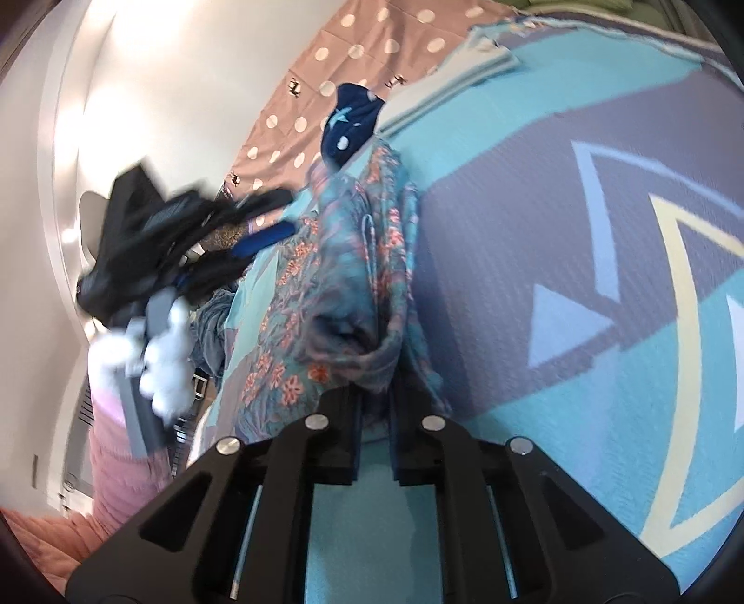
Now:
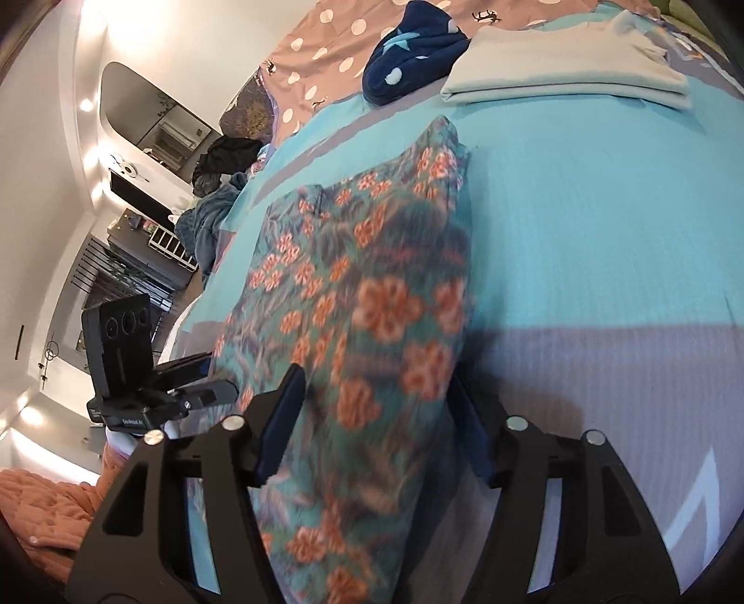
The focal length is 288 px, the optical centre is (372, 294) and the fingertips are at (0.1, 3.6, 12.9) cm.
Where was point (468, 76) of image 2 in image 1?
[388, 117]
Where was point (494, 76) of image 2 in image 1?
[402, 110]
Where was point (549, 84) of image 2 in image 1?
[433, 99]
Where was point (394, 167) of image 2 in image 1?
[356, 179]
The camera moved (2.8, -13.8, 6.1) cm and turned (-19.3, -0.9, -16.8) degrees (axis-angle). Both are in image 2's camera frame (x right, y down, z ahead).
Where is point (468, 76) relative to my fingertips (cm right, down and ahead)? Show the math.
Match in image 1: (388, 117)
Lens distortion: too large to triangulate
Depth by eye ~ 18.1 cm
Right of the camera ~ 8.2 cm
Down from the camera ~ -18.5 cm
Offset = (right, down, depth) - fingertips = (8.2, -18.5, 18.1) - (0.1, 3.6, 12.9) = (8.1, -22.1, 5.2) cm
Would closing now pinch that exact spot? no
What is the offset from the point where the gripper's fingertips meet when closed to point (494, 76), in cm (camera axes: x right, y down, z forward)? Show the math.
Match in image 1: (402, 110)
Lens distortion: large, but it mostly cancels out here
Corrected for the turn = (402, 110) rotated by (19.3, 0.9, 16.8) degrees = (506, -45)
Disparity in y = -45 - 76 = -121 px
Pixels from centre = -45 - 294 = -339 px
Depth = (focal length * move down - pixels from centre * move ahead) / disparity = (288 * (-13.8) - (-339) * 6.1) / (-121) = (-3974.4 - (-2067.9)) / (-121) = -1906.5 / (-121) = 15.8 cm
Right of the camera ~ 9.4 cm
Down from the camera ~ -16.8 cm
Offset = (right, down, depth) - fingertips = (9.4, -16.8, 15.8) - (0.1, 3.6, 12.9) = (9.3, -20.4, 2.9) cm
Would closing now pinch that exact spot? no
